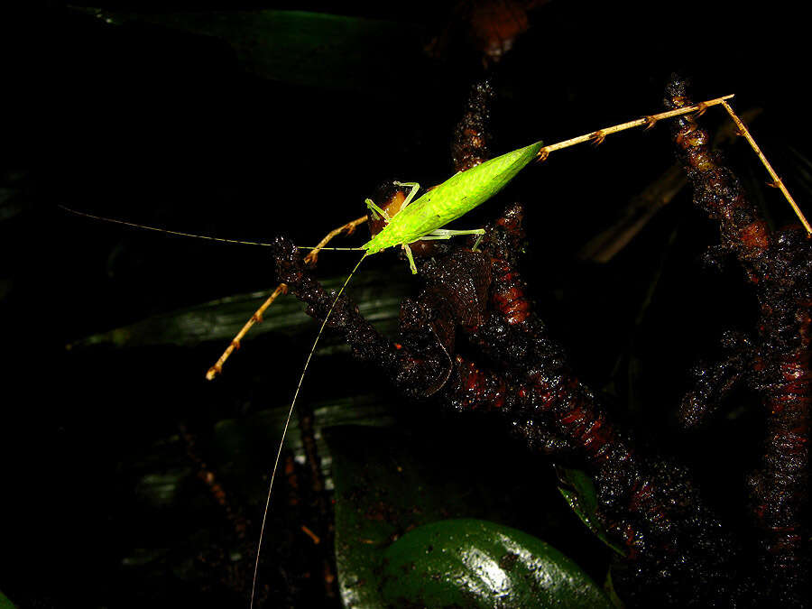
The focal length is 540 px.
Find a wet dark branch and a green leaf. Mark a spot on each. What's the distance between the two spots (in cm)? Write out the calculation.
Wet dark branch: at (474, 129), depth: about 13.8 cm
Green leaf: at (299, 43), depth: about 18.8 cm
Gap in the image plane: about 7.2 cm
Depth gap = 18.8 - 13.8 = 5.0 cm
Distance = sqrt(gap in the image plane^2 + depth gap^2) = sqrt(7.2^2 + 5.0^2) = 8.8 cm
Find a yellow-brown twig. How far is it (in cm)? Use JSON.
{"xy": [628, 125], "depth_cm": 12.6}
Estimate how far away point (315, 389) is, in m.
0.221
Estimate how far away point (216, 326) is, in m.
0.209
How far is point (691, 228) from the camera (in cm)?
20.9
